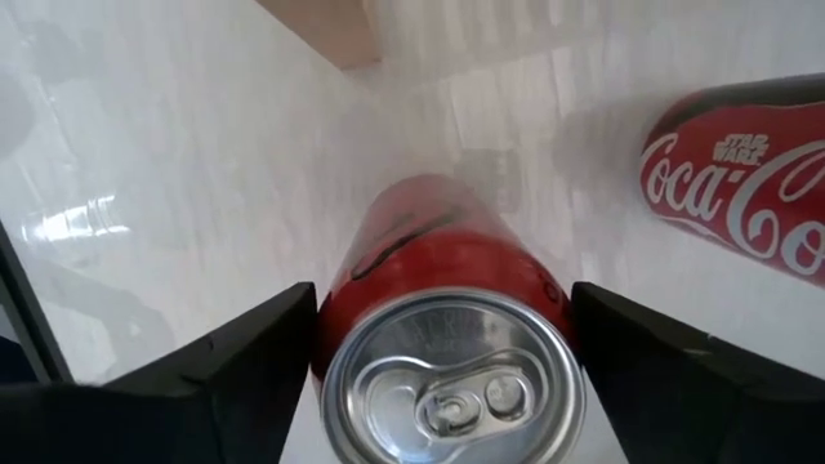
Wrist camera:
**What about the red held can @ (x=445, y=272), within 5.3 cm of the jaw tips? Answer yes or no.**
yes

